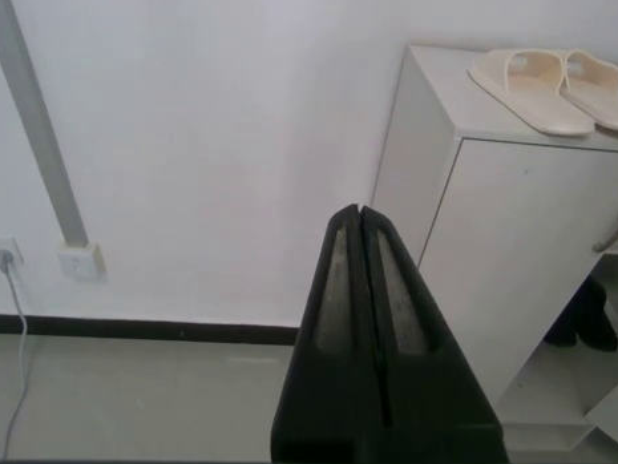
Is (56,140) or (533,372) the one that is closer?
(56,140)

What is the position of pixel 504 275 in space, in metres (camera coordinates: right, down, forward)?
(0.288, 0.064, 0.623)

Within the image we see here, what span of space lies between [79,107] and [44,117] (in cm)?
6.2

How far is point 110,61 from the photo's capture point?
0.706 m

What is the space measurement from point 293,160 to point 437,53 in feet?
1.020

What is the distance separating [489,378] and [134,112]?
82.0 cm

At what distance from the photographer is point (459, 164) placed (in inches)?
19.42

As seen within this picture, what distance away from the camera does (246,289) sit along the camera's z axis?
1.029 meters

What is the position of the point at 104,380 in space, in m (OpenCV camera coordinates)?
(-0.485, 0.354, 1.032)

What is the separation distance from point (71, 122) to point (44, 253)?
326mm

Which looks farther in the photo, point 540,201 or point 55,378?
point 55,378

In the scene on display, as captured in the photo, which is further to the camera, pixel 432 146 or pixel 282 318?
pixel 282 318

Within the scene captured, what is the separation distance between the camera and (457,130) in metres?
0.468

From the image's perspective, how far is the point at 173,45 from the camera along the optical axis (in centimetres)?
69.6

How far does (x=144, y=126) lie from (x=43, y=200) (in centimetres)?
26.9

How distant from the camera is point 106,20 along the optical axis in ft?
2.201

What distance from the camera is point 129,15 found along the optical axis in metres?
0.669

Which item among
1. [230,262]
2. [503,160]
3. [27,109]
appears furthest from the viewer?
[230,262]

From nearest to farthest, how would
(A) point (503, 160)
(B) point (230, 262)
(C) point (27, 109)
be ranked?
(A) point (503, 160) → (C) point (27, 109) → (B) point (230, 262)

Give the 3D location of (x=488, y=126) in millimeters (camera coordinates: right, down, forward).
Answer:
(200, -117, 474)

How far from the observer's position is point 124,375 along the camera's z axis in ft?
3.431

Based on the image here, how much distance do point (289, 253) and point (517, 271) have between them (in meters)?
0.490

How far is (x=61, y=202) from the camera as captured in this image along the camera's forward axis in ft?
2.761
